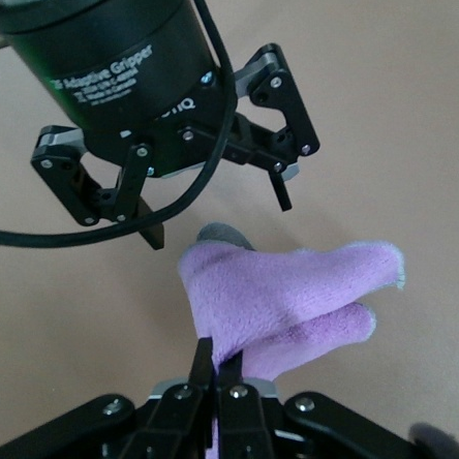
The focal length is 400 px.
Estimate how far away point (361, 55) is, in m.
0.497
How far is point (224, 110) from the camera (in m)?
0.178
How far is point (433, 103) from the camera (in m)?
0.467
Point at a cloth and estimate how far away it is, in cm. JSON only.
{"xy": [292, 291], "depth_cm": 16.8}
